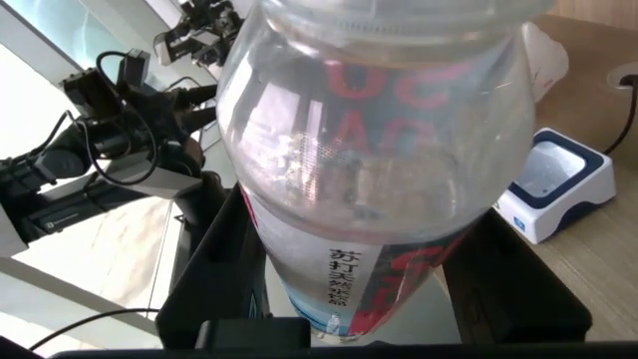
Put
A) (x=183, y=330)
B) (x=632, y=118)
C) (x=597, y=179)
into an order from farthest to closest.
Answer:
(x=632, y=118) > (x=597, y=179) > (x=183, y=330)

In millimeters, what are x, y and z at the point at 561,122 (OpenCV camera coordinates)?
(379, -88, 500)

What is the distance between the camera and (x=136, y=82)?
1.533 ft

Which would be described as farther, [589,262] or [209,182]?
[209,182]

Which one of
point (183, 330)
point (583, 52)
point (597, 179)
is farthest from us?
point (583, 52)

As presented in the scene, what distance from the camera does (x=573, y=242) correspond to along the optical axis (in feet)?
1.25

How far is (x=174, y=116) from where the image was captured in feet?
1.52

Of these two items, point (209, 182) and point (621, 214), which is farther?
point (209, 182)

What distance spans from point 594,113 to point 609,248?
23.2cm

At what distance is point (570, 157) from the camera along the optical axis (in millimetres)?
378

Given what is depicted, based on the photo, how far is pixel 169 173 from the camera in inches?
19.25

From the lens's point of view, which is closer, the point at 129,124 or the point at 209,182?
the point at 129,124

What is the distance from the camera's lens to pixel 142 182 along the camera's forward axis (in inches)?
18.33

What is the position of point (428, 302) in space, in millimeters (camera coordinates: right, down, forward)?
(146, 165, 429)

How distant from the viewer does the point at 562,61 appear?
500 millimetres

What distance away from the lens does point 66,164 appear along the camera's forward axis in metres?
0.45

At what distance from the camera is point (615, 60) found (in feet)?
1.73

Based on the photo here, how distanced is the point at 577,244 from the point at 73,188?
2.246 feet

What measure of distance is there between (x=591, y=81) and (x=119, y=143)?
73.2cm

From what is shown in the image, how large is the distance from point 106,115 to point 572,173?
23.12 inches

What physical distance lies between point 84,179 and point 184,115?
18.4cm

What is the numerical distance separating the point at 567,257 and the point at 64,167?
65.7 cm

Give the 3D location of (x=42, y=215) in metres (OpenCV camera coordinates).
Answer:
(-0.406, 0.055, 0.475)
